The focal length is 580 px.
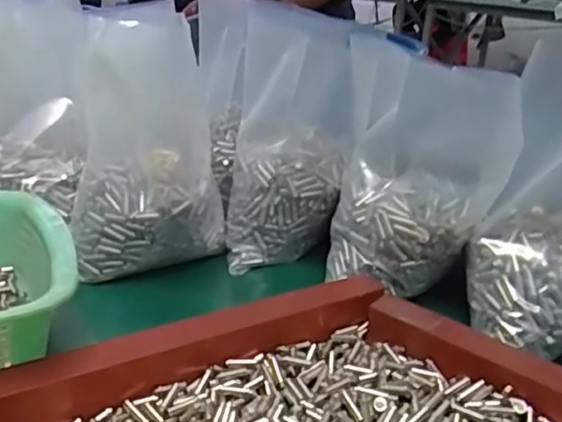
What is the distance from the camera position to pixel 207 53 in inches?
24.01

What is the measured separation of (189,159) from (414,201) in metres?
0.20

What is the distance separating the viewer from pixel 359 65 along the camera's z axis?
1.571 ft

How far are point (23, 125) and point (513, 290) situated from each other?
1.489 ft

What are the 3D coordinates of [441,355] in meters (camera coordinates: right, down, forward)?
(0.109, 0.098, 0.393)

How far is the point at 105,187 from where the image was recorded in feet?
1.62

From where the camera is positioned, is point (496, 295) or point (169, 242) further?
point (169, 242)

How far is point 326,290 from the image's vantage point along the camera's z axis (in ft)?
1.44

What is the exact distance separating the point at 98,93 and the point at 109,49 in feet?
0.19

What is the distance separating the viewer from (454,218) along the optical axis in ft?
1.48

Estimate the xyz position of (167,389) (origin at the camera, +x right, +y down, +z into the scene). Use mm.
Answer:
(-71, 112, 364)

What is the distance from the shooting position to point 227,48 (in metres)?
0.59

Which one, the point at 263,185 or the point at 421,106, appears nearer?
the point at 421,106

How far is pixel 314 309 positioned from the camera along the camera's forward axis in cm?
42.0

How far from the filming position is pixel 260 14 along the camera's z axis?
541 mm

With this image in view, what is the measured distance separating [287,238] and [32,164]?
0.24 metres

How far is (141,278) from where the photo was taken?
0.52 m

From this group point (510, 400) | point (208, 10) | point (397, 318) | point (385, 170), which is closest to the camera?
point (510, 400)

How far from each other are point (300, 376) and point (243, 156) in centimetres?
22.7

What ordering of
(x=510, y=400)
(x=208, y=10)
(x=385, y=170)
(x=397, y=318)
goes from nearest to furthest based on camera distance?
(x=510, y=400) → (x=397, y=318) → (x=385, y=170) → (x=208, y=10)

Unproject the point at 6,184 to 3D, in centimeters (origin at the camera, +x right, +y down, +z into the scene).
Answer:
(-24.2, -2.4, 51.1)

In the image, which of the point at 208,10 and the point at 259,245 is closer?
the point at 259,245

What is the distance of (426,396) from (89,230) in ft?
0.99
